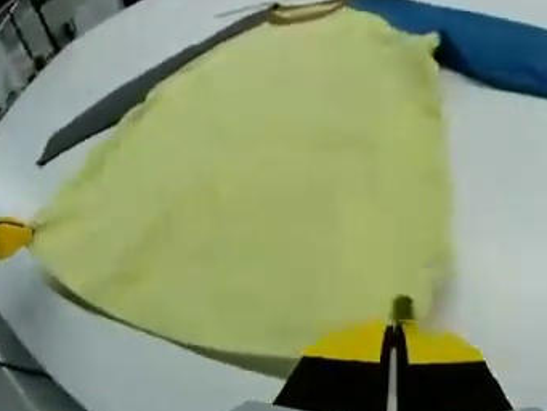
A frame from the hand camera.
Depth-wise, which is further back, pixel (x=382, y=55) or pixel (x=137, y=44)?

pixel (x=137, y=44)

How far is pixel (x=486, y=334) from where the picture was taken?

about 12.5 centimetres

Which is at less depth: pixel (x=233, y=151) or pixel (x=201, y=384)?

pixel (x=201, y=384)

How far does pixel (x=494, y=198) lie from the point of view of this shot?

about 15.5 centimetres

